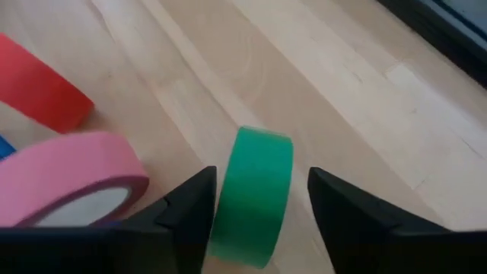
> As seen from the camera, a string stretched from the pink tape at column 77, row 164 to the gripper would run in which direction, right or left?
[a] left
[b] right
[b]
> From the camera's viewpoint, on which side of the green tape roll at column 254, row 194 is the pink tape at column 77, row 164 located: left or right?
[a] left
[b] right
[a]
